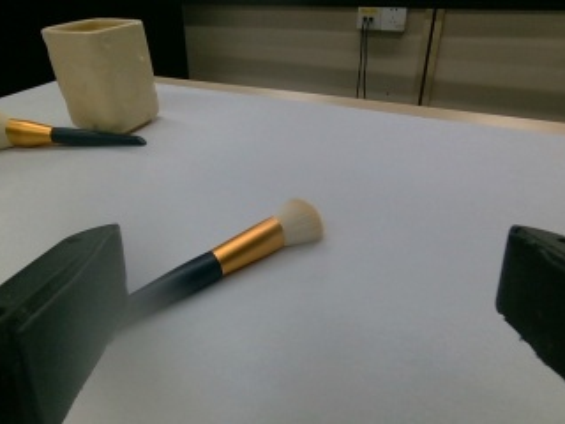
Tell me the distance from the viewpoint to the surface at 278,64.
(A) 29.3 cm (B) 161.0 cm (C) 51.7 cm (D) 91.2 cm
B
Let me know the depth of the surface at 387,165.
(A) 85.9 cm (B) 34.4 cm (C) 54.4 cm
B
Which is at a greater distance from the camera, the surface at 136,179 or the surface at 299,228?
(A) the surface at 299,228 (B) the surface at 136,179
B
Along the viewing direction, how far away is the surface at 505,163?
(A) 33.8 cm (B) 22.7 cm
A
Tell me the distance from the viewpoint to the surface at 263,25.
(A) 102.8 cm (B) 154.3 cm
B
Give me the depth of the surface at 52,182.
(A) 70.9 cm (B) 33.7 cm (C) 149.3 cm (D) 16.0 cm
B
